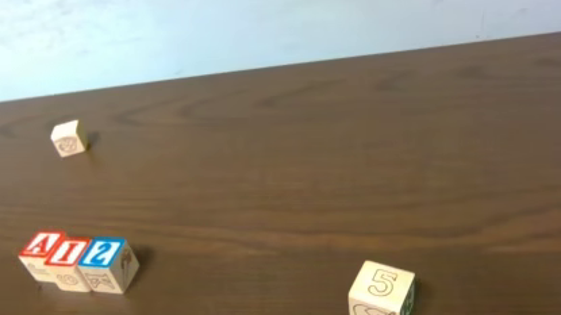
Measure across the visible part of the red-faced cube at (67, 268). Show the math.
Real span ~ 4.0 cm
Edge pixels: (67, 238), (67, 289)
Apparent span = 289 - 238 = 51 px
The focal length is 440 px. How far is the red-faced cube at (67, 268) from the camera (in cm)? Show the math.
Distance = focal length * real span / apparent span = 440 * 4.0 / 51 = 34.5 cm
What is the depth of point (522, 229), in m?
0.302
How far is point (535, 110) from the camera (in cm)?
40.4
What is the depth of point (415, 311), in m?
0.271
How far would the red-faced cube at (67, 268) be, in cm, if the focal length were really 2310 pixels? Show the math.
Distance = focal length * real span / apparent span = 2310 * 4.0 / 51 = 181.2 cm
